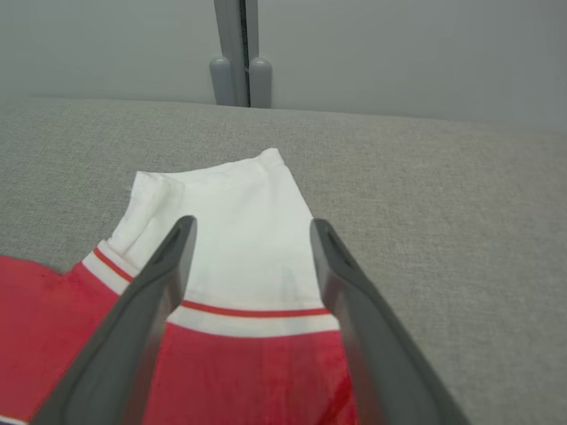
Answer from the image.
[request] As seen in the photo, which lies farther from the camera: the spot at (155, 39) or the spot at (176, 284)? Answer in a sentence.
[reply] Of the spot at (155, 39) and the spot at (176, 284), the more remote from the camera is the spot at (155, 39).
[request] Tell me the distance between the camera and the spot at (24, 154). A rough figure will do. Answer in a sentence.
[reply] The distance between the lens and the spot at (24, 154) is 21 cm.
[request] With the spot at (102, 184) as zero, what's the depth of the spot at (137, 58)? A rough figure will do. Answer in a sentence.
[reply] Behind the spot at (102, 184), at a greater camera distance, sits the spot at (137, 58), by 29 cm.
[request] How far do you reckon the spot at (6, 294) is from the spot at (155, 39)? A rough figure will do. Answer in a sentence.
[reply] A straight line from the spot at (6, 294) to the spot at (155, 39) would be 46 cm long.
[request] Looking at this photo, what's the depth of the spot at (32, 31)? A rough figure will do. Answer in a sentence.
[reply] The spot at (32, 31) lies at roughly 45 cm from the camera.
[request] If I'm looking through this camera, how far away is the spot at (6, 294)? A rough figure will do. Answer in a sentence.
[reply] From where the picture was taken, the spot at (6, 294) is about 15 cm away.
